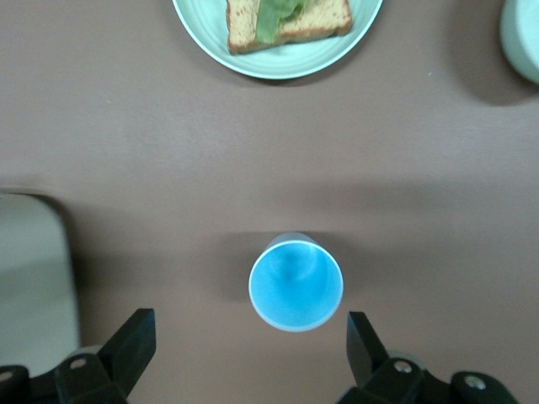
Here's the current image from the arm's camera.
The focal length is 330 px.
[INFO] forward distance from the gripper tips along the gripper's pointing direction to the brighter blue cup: 7 inches.
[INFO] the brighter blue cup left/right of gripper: Right.
